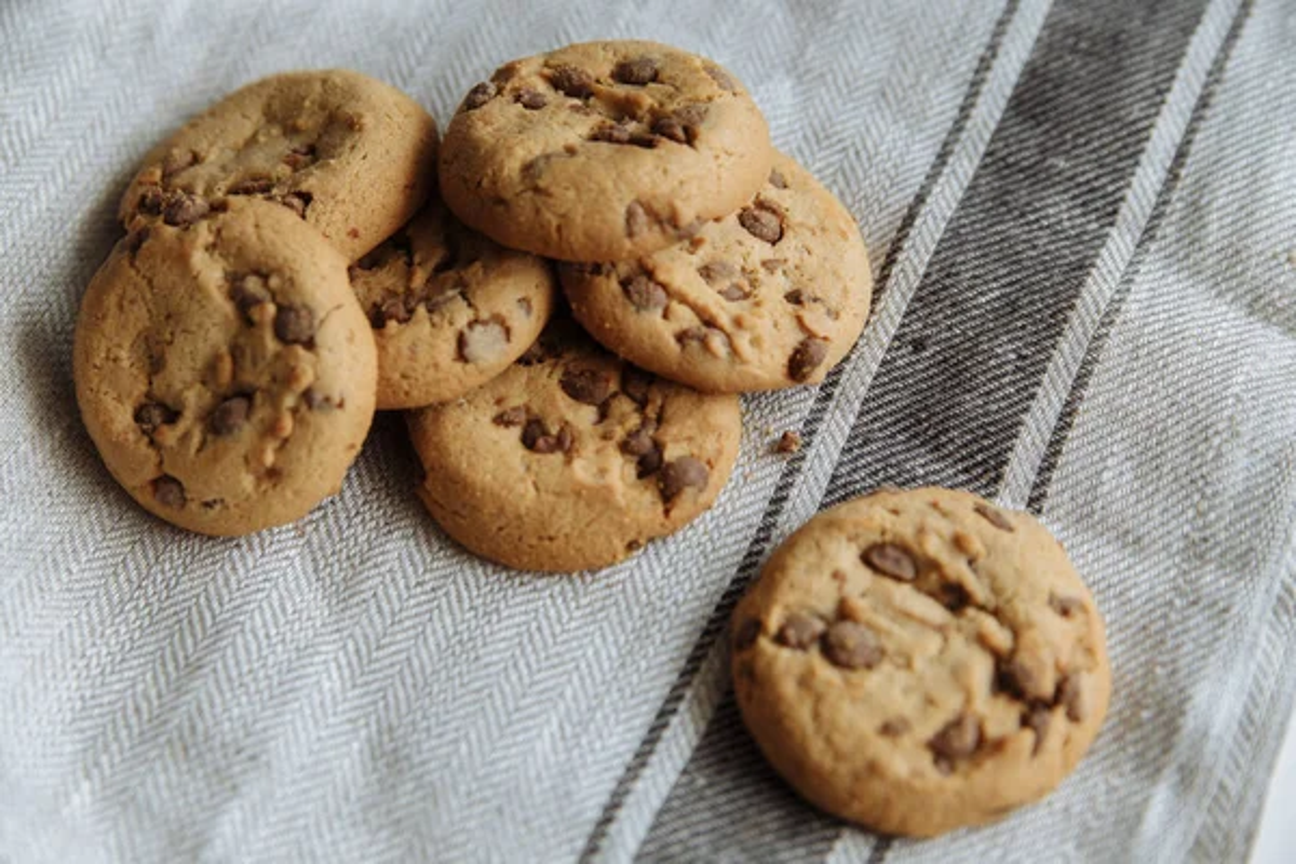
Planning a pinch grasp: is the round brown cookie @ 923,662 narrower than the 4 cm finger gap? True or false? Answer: False.
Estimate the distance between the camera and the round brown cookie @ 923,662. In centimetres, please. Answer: 30.1
